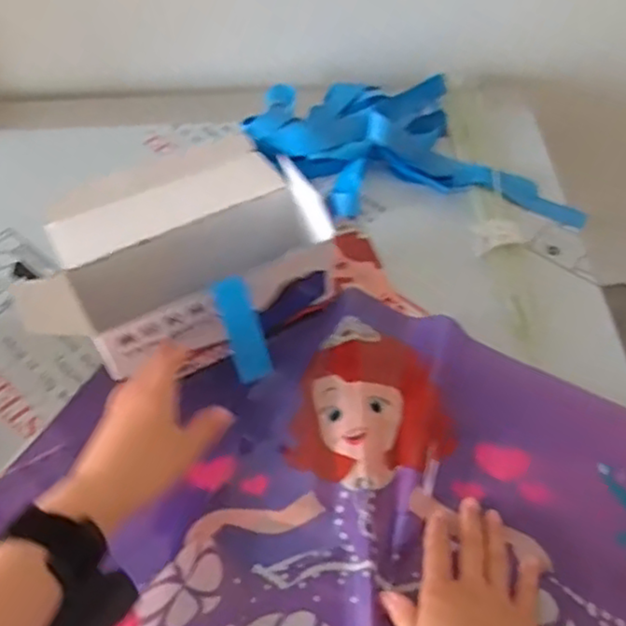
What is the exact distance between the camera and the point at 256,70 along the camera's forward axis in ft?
3.84

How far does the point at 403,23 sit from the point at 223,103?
17.11 inches

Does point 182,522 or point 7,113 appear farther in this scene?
point 7,113

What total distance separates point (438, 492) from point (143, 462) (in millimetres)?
243

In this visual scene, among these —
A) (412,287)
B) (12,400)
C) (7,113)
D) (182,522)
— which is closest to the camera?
(182,522)

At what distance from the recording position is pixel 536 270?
2.176 feet

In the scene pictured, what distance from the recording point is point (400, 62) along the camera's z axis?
1249 mm

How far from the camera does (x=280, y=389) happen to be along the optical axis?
1.977 ft

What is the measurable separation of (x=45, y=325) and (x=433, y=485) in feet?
1.07

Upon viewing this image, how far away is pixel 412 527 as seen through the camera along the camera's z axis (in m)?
0.51

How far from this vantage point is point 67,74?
992mm

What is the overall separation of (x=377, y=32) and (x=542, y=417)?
0.90 m

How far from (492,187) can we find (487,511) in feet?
1.21

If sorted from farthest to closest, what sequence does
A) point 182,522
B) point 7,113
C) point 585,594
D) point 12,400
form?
point 7,113
point 12,400
point 182,522
point 585,594

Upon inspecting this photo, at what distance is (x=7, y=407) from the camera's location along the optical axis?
1.954ft

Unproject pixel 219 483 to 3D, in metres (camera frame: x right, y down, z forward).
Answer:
(-0.077, 0.141, 0.554)

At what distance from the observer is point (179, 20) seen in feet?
3.52

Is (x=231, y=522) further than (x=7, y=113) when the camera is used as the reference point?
No

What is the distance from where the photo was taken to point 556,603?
0.48 m

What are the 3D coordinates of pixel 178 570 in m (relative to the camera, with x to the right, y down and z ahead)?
(-0.100, 0.192, 0.501)

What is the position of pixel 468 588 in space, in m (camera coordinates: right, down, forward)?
(0.106, 0.186, 0.448)

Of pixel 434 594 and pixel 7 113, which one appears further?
pixel 7 113

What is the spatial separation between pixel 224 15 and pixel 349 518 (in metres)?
0.90
